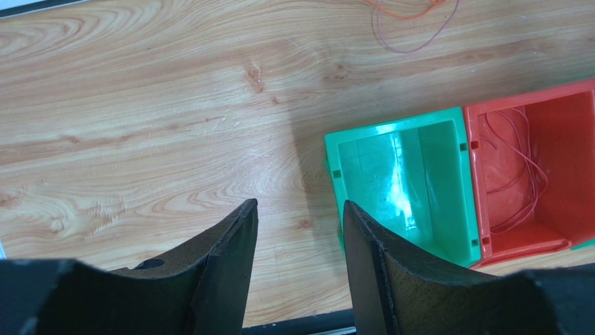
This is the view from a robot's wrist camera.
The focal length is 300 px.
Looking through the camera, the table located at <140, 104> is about 32 centimetres away.
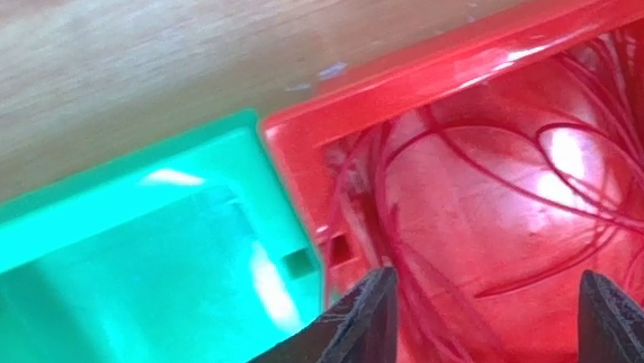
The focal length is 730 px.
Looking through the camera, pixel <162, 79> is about 25 centimetres away.
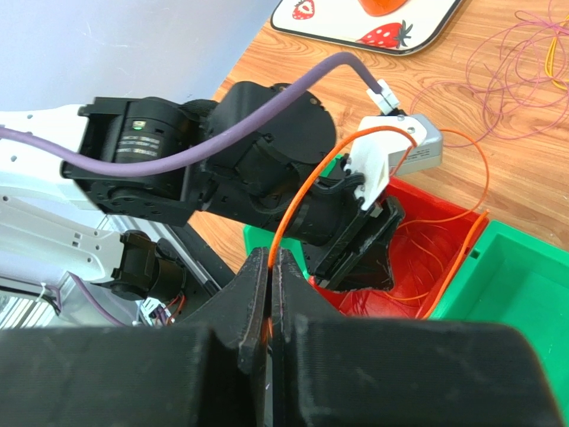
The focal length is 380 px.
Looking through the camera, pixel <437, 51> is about 53 centimetres away.
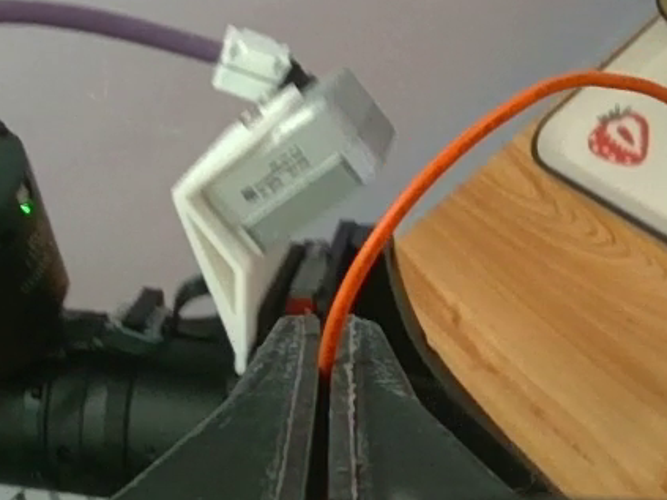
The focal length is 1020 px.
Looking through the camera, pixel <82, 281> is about 80 centimetres away.
